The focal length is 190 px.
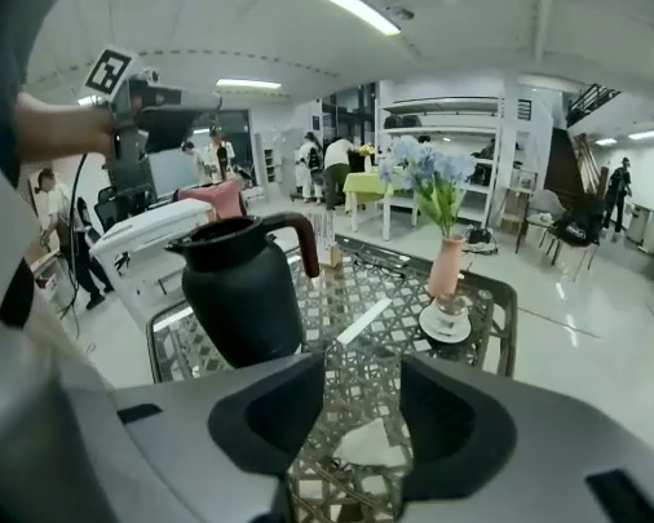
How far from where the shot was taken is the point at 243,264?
19.7 cm

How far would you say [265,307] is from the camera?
0.211m

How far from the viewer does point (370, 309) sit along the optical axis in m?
0.366

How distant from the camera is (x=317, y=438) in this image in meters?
0.188

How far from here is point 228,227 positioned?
0.797ft

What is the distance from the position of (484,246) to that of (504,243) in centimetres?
58.3

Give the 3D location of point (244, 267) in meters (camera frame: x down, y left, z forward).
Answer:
(0.007, 0.084, 0.196)

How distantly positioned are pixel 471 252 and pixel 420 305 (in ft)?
6.277

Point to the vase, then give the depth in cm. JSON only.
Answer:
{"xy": [443, 266], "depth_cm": 31.0}

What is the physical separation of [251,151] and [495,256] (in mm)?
5786

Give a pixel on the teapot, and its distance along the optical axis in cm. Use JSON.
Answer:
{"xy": [239, 291], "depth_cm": 19.0}

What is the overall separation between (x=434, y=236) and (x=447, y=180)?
2187 mm

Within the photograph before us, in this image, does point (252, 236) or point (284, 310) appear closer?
point (252, 236)

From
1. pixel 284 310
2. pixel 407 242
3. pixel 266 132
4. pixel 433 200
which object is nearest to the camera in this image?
pixel 284 310

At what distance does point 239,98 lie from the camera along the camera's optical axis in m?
3.894

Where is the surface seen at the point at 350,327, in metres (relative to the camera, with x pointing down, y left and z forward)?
(0.117, -0.041, 0.335)

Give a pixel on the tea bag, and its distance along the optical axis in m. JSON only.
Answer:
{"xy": [361, 442], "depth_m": 0.176}

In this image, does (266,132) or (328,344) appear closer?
(328,344)

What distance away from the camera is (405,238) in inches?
86.32

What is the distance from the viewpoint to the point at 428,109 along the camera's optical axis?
2.319 m

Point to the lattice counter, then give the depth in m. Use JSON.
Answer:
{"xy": [387, 286], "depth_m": 0.419}
